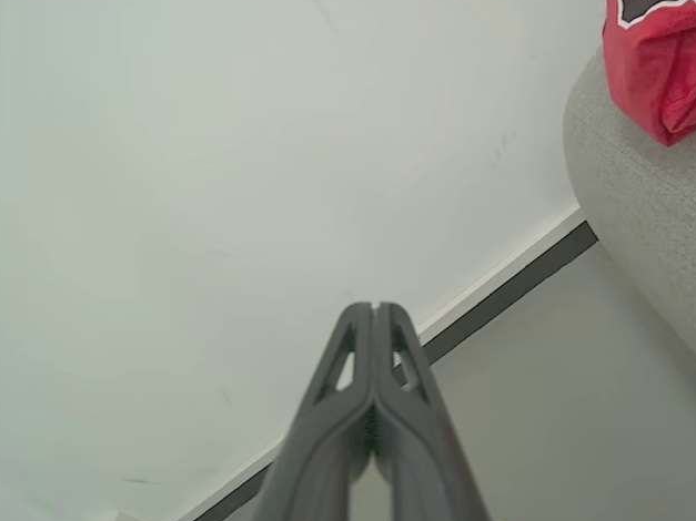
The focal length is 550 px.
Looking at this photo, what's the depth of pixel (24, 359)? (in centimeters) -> ~83.3 cm
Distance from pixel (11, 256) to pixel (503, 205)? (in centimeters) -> ~66.4 cm
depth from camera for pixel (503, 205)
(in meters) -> ~0.728 m
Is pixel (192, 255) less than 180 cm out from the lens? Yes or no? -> yes
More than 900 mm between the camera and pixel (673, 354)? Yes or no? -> no
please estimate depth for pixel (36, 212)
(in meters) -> ~0.715 m
